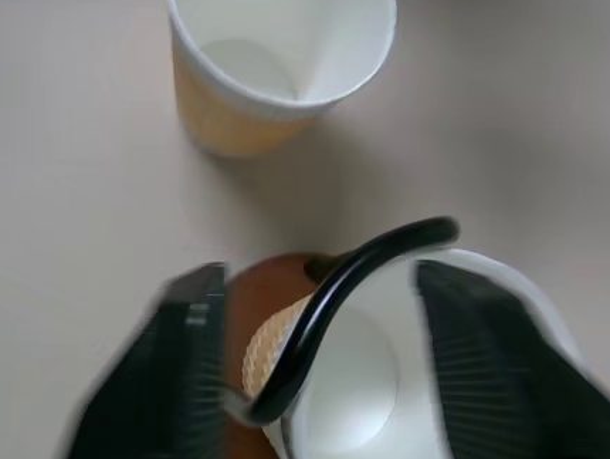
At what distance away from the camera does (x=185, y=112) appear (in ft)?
0.76

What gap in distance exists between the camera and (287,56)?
0.25 m

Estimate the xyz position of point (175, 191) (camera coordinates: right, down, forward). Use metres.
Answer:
(-0.057, -0.017, 0.243)

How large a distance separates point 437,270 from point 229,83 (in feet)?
0.34

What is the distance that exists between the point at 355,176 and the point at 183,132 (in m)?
0.08

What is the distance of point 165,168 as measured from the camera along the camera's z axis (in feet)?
0.80

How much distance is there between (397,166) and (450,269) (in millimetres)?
185

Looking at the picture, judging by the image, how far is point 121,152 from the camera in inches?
9.42

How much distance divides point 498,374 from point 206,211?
0.621 feet

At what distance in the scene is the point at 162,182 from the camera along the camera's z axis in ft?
0.80

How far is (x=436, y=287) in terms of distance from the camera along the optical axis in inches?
3.56

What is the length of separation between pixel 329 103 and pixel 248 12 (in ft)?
0.23

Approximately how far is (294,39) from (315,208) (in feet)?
0.25

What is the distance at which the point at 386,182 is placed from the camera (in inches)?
10.81

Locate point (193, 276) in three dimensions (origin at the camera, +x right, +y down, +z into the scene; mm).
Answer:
(-19, 8, 94)

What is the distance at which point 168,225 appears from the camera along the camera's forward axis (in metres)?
0.24

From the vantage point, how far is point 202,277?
0.09 metres

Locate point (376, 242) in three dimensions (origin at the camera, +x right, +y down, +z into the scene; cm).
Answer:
(1.8, 0.3, 14.0)
